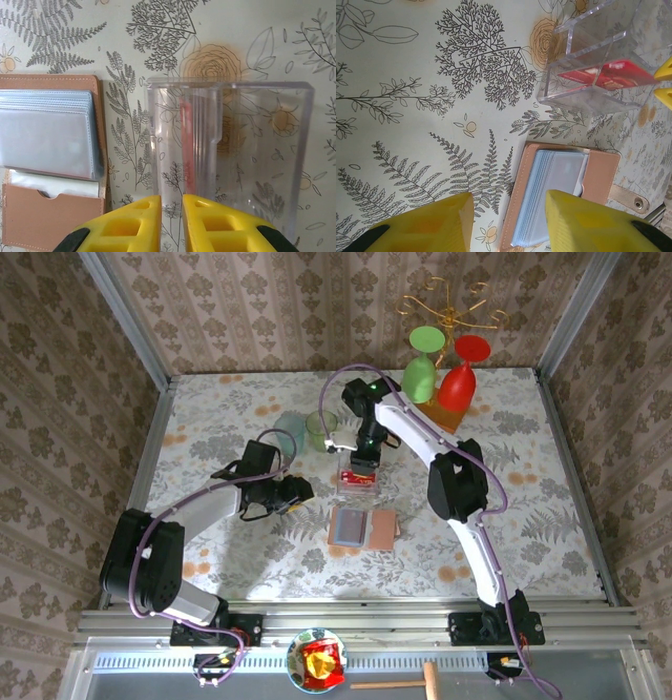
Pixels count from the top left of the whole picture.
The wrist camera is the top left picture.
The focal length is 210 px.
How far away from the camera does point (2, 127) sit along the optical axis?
0.17 metres

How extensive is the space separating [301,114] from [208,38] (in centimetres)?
7.8

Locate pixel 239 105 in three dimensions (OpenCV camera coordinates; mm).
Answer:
(47, -14, 138)

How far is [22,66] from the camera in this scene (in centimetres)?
16.7

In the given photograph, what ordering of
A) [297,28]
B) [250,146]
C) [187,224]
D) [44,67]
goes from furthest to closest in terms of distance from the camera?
[44,67]
[250,146]
[297,28]
[187,224]

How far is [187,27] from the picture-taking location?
0.13 m

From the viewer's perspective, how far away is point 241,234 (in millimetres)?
58

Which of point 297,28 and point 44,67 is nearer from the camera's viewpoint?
point 297,28

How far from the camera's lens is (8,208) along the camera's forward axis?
0.19 metres

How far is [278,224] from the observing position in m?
0.15

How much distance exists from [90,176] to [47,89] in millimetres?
75

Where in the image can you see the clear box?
(262, 157)

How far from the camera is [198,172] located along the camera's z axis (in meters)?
0.15

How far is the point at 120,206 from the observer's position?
180 millimetres

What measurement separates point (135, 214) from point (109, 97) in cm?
10.6

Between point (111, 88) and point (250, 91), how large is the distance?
99 mm

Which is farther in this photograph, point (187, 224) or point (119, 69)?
point (119, 69)

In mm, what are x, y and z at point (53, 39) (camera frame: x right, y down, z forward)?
(-89, -66, 155)
